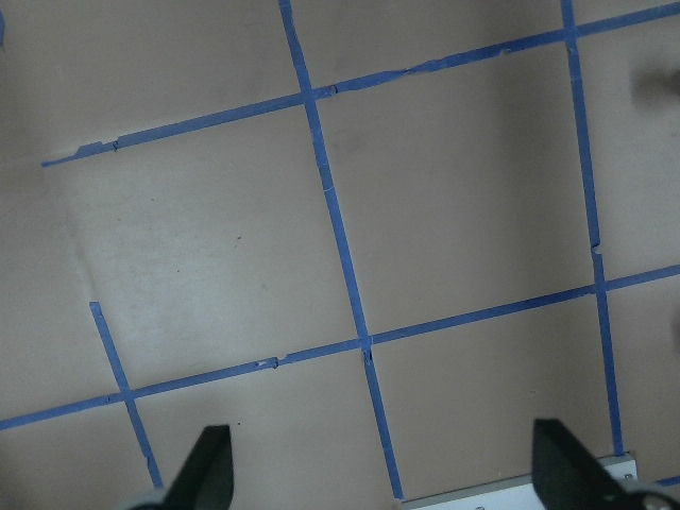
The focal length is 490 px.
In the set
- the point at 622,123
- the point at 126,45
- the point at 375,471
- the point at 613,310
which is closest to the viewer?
the point at 126,45

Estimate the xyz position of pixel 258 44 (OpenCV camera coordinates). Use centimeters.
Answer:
(-7.6, -18.1, 42.9)

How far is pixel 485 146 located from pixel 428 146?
52 millimetres

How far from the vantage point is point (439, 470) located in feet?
1.741

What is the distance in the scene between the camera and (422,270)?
47.9 cm

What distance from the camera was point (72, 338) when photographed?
0.483 meters

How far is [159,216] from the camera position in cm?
46.0

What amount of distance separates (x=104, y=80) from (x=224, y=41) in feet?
0.366

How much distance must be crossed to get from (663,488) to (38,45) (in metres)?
0.770

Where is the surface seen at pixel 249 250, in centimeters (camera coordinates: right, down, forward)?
(-9.3, -0.1, 46.9)

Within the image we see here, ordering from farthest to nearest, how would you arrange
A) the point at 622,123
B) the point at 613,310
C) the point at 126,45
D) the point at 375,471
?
the point at 375,471, the point at 613,310, the point at 622,123, the point at 126,45

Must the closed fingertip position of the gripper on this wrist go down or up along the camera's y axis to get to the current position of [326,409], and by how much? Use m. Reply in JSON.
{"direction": "down", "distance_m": 0.104}

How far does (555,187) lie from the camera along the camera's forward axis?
46.5 centimetres

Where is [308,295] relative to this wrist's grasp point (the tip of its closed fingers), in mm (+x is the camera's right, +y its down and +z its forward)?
(-48, -17, 322)

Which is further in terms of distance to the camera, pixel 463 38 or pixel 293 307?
pixel 293 307

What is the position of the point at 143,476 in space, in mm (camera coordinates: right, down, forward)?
(-215, 239, 521)

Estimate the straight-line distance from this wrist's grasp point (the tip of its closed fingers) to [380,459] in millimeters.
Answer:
401

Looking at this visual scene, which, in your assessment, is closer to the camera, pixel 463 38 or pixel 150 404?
pixel 463 38

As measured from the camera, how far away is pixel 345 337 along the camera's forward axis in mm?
493

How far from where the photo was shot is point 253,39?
42.8cm

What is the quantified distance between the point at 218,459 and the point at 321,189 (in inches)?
13.68

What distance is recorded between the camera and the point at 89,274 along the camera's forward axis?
1.540 feet

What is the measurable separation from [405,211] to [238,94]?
0.609 ft

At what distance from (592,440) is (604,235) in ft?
0.740

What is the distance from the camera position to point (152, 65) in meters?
0.430

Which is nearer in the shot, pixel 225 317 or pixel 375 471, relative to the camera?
pixel 225 317

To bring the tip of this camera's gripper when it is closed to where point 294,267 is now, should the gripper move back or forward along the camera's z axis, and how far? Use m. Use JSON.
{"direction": "forward", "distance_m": 0.315}
